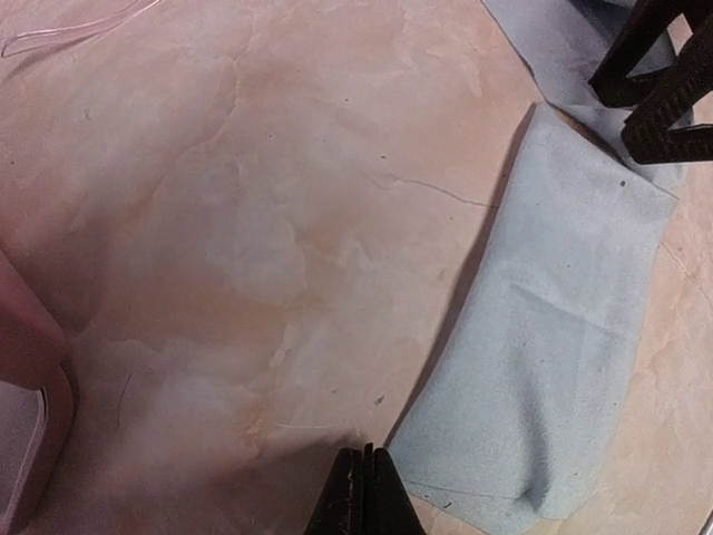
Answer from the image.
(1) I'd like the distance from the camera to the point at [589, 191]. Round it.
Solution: About 5in.
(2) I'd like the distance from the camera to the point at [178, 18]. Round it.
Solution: About 5in.
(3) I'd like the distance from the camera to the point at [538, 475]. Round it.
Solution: About 4in.
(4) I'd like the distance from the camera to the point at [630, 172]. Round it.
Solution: About 4in.
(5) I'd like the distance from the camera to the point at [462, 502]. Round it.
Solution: About 4in.
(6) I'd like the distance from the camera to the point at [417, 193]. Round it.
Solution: About 5in.
